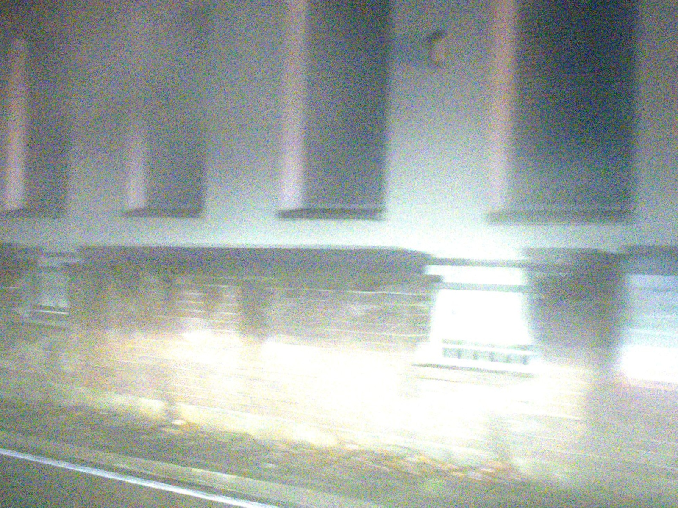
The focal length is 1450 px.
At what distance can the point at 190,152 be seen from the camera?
13.1m

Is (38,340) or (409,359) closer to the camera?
(409,359)

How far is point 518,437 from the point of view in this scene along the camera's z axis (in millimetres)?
8242

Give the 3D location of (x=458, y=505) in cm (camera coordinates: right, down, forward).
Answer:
(66, 139, 809)

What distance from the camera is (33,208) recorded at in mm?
15420

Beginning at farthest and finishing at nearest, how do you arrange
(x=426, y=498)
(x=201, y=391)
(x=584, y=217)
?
(x=201, y=391)
(x=584, y=217)
(x=426, y=498)

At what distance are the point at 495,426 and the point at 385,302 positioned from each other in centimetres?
122

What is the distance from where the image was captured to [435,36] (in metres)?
10.7

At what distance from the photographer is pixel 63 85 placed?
50.4 feet

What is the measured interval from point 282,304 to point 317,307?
0.36 meters

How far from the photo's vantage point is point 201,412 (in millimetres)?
10638

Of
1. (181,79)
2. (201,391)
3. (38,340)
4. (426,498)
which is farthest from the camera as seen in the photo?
(181,79)

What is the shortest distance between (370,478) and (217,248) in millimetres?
4416

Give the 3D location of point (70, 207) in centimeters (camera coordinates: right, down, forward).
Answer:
(-275, -47, 1481)

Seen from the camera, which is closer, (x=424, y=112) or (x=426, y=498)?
(x=426, y=498)

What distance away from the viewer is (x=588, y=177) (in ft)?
32.2

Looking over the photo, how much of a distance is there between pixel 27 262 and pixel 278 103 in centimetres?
429

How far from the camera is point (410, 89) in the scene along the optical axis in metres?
10.9

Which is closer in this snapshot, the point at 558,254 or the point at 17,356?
the point at 558,254

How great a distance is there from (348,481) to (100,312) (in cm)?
378

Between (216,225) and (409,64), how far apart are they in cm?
267

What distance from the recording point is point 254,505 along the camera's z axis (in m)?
8.45

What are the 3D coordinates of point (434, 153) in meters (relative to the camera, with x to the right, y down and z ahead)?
(0.70, -0.74, 10.66)
